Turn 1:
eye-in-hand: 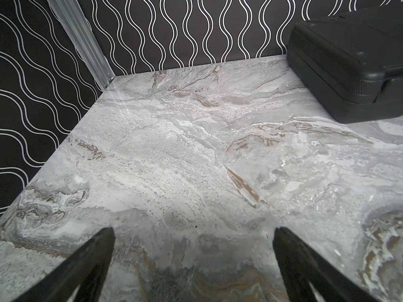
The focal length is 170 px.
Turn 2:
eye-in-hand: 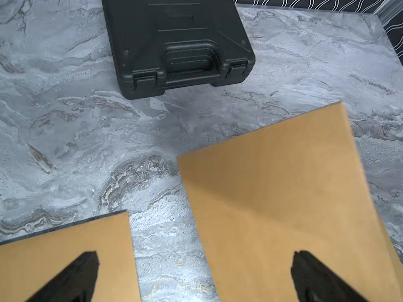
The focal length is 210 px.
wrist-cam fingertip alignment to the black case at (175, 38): 1.4 in left, then 3.4 in up
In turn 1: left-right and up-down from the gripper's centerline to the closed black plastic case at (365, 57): 7.2 in right, then 3.3 in up
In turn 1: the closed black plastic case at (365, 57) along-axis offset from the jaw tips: 5.4 in
